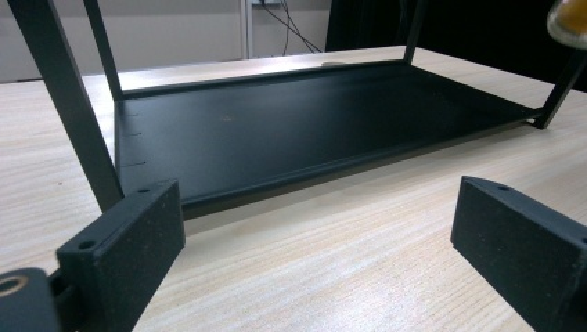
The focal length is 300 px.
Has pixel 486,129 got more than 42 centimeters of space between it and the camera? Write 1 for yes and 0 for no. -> 0
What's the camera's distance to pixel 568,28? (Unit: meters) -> Maybe 0.156 meters.
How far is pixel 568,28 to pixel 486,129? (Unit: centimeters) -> Roughly 9.8 centimeters in a straight line.
